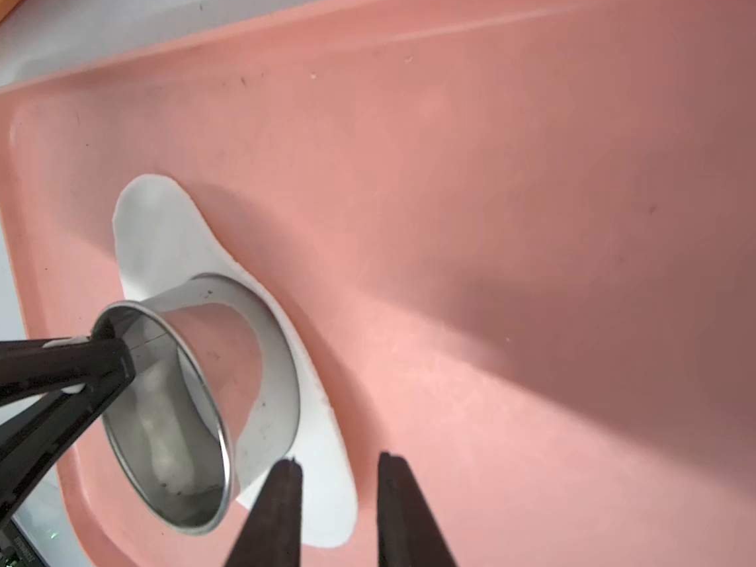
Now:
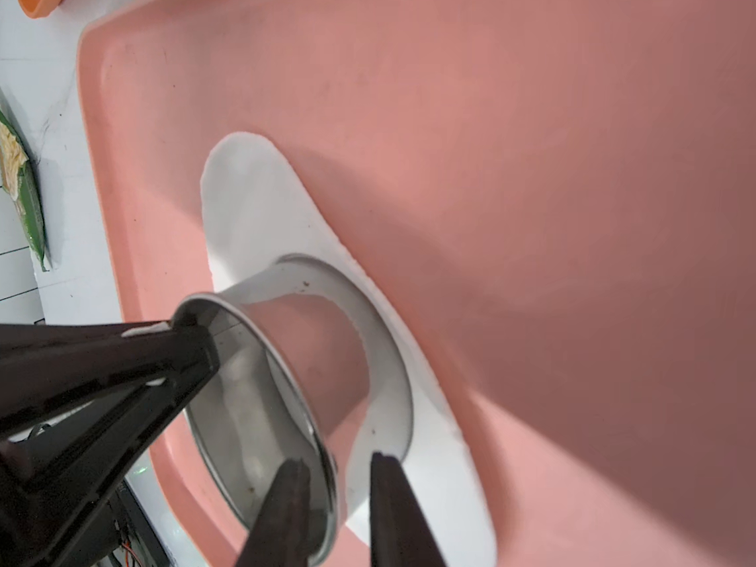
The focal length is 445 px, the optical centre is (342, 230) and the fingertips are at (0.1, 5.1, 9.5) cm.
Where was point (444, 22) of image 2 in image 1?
[302, 109]
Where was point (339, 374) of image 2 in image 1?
[238, 363]
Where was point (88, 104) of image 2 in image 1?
out of view
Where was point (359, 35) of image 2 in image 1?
[243, 112]
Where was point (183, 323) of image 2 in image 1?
[101, 335]
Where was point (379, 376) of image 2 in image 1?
[270, 361]
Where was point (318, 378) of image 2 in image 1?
[220, 365]
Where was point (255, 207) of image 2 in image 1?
[165, 237]
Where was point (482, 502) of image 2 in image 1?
[347, 467]
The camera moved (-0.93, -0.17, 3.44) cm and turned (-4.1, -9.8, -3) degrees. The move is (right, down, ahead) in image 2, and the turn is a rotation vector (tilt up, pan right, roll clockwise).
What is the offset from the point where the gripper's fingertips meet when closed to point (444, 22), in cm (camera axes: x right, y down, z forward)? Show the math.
Match in image 1: (302, 109)
Lens distortion: small
Without the rotation = (302, 109) rotated by (4.1, 9.8, 3) degrees = (386, 74)
Shift in x = 386 - 444 = -58 px
Pixels from centre = 386 - 342 = 44 px
Depth = (focal length * move right - pixels from centre * move ahead) / shift = (445 * (-0.93) - 44 * 3.44) / (-58) = (-413.85 - 151.36) / (-58) = -565.21 / (-58) = 9.7 cm
Right of the camera ~ 2.2 cm
Down from the camera ~ -4.3 cm
From the fingertips = (right, down, depth) - fingertips = (2.2, -4.3, 9.7) - (0.1, 5.1, 9.5) = (2.1, -9.4, 0.2) cm
Between the fingers? no
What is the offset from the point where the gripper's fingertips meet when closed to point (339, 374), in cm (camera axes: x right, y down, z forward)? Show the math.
Match in image 1: (238, 363)
Lens distortion: small, but non-square pixels can throw off triangulation
Depth ~ 11.1 cm
Right of the camera ~ -0.1 cm
Down from the camera ~ 3.3 cm
From the fingertips = (right, down, depth) - fingertips = (-0.1, 3.3, 11.1) - (0.1, 5.1, 9.5) = (-0.2, -1.8, 1.6) cm
Between the fingers? no
